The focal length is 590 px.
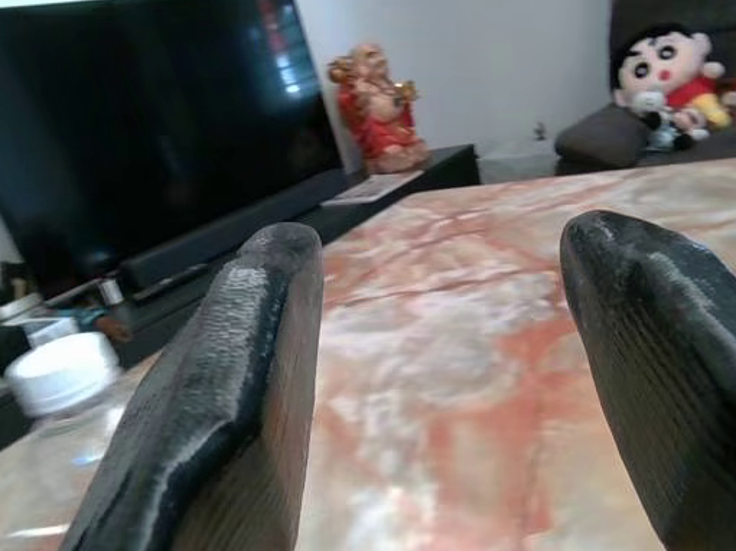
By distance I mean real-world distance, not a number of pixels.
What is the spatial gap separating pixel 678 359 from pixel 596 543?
0.670 feet

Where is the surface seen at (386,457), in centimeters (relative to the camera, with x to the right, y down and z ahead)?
(1.0, 10.1, 32.0)

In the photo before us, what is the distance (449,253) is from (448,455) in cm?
31.9

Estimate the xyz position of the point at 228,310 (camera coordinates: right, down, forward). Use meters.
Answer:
(-0.016, 0.004, 0.066)

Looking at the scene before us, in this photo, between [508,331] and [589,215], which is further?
[508,331]

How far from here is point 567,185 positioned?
718mm

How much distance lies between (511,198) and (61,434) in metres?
0.622

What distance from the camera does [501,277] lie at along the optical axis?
0.506 metres

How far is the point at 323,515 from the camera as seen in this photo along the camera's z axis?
0.958 feet

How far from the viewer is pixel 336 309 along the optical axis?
0.545 m

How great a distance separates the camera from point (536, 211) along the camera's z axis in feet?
2.143

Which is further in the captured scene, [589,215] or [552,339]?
[552,339]

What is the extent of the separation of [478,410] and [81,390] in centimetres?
21.4

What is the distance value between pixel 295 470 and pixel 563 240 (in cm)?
5.8

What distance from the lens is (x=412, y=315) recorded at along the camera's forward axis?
48.5cm

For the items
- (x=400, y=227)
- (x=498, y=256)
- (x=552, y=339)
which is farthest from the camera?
(x=400, y=227)

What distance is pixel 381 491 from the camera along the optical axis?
29.6 centimetres

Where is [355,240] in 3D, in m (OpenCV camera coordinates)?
(-0.016, -0.046, 0.749)

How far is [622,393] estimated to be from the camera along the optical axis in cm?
7.6

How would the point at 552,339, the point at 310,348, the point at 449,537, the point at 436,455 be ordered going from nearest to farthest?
the point at 310,348, the point at 449,537, the point at 436,455, the point at 552,339

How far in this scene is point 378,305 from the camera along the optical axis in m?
0.526

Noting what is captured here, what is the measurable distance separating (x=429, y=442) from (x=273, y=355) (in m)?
0.277

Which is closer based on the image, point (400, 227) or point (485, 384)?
point (485, 384)
